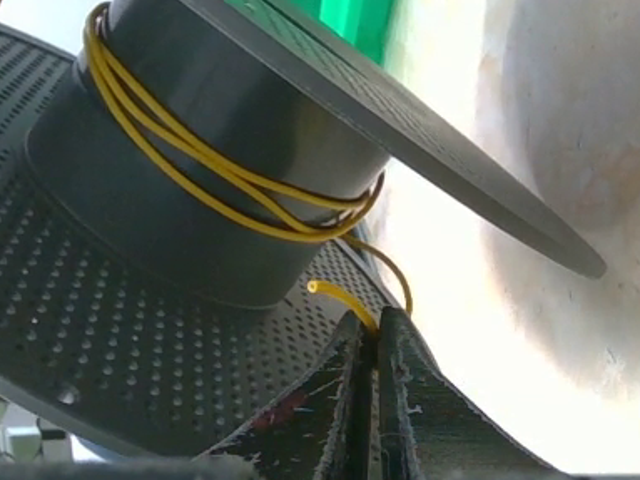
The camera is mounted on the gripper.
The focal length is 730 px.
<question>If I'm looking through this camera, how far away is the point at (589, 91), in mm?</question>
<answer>204 mm</answer>
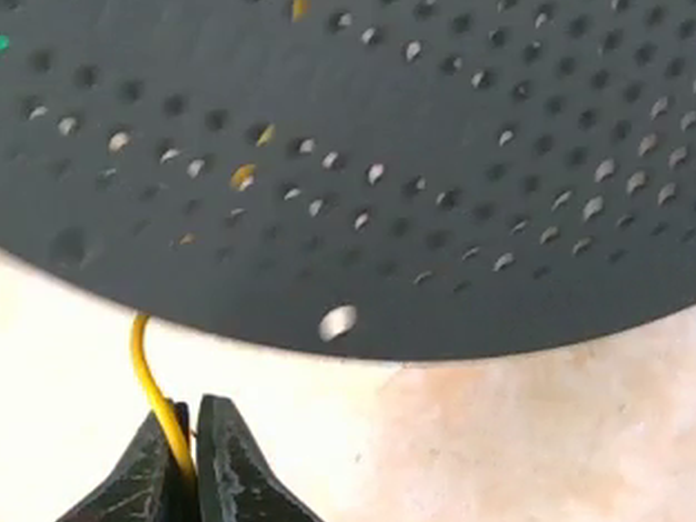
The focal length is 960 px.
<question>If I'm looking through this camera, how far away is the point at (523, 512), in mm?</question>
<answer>331 mm</answer>
